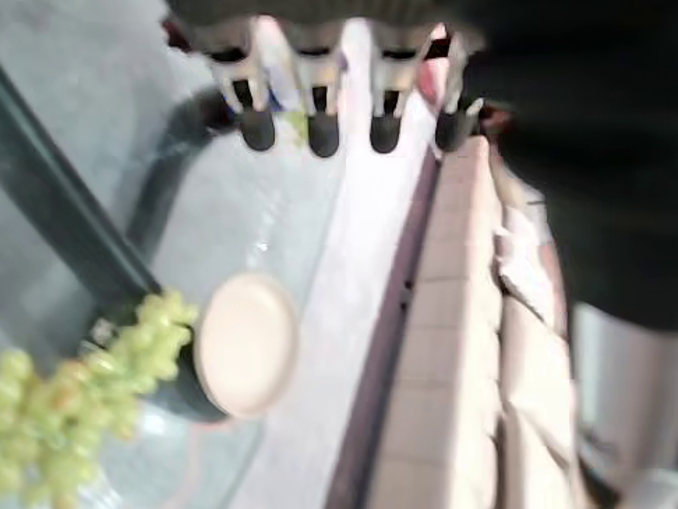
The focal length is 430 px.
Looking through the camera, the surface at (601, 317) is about 139 millimeters away.
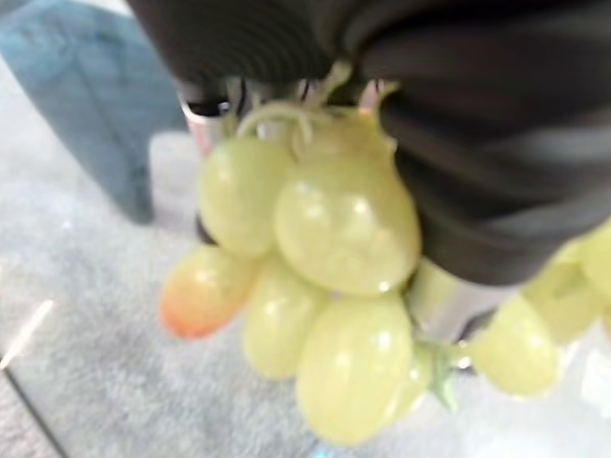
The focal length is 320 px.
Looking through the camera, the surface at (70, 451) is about 408 millimeters away.
